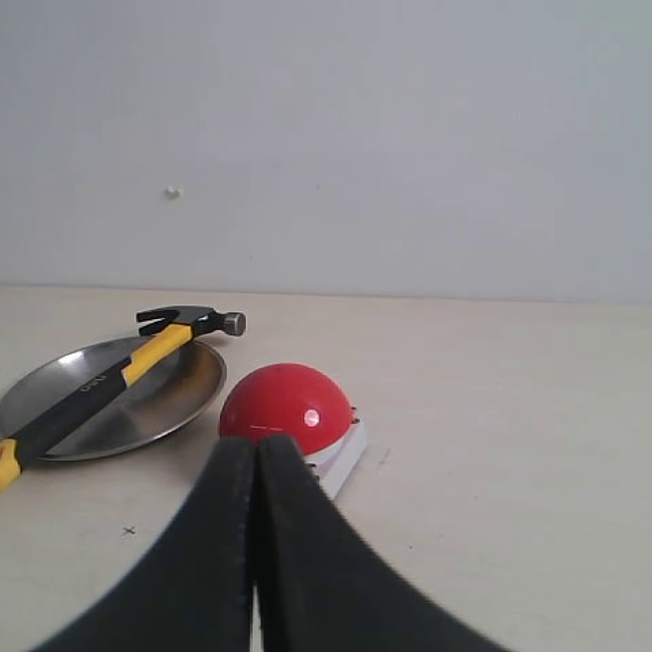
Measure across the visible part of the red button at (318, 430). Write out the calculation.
Actual span ≈ 10.3 cm
Edges: (237, 384), (362, 455)
Span in pixels = sqrt((362 - 237)^2 + (455 - 384)^2) = 144 px
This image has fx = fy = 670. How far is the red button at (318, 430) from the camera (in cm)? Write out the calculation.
Distance from the camera = focal length * actual span / span in pixels = 670 * 10.3 / 144 = 47.9 cm
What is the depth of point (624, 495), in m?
0.415
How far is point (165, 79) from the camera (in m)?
0.724
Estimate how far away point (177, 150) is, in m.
0.757
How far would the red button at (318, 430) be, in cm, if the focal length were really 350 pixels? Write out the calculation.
Distance from the camera = focal length * actual span / span in pixels = 350 * 10.3 / 144 = 25.0 cm
